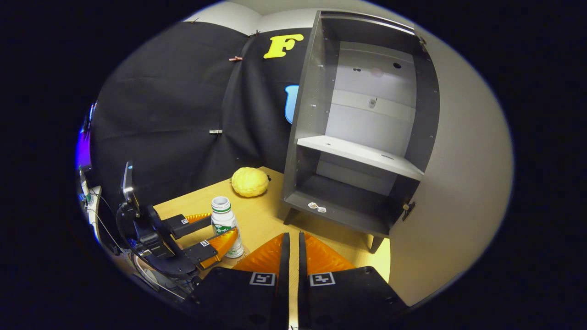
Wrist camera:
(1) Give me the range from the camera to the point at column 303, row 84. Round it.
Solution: I'd say 31 cm.
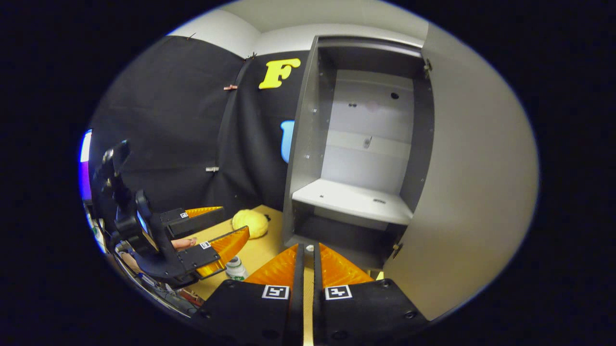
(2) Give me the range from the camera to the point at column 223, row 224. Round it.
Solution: I'd say 68 cm.
